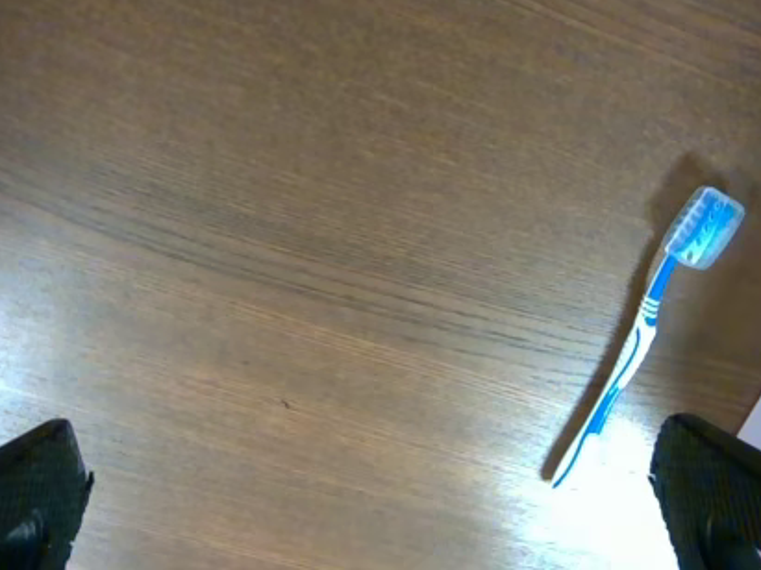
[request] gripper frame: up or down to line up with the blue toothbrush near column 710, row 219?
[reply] Down
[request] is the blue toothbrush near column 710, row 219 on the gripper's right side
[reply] Yes
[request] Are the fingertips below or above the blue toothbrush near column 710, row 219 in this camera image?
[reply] Below
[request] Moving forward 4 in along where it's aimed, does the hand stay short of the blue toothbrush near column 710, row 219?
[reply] Yes
